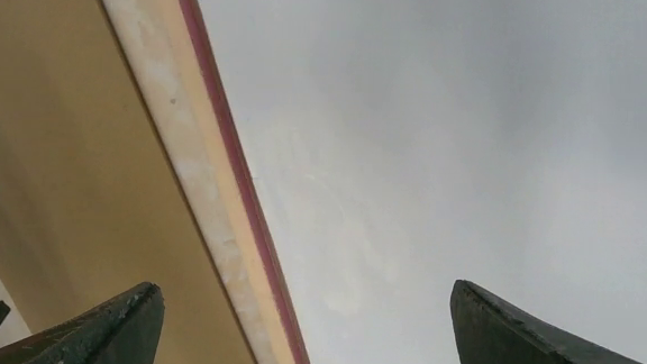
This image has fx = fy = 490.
How far apart are the jaw tips and the brown backing board at (12,87)? (in mm)
322 millimeters in a straight line.
